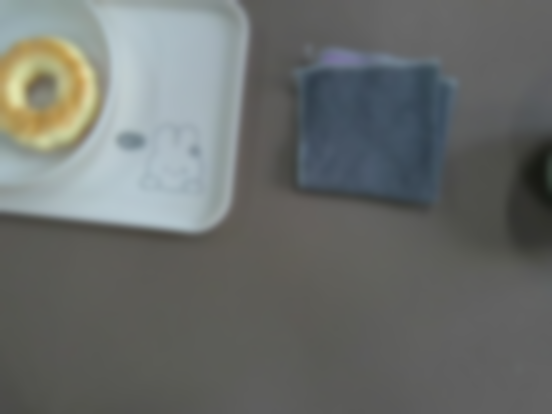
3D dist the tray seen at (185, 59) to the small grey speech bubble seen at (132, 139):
91 millimeters
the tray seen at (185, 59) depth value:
377 millimeters
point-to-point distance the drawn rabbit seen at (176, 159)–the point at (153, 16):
141 millimeters
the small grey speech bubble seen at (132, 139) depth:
378 millimeters
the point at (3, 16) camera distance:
388 millimeters
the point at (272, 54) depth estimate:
371 millimeters
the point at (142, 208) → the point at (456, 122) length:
294 millimeters
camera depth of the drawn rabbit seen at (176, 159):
372 millimeters
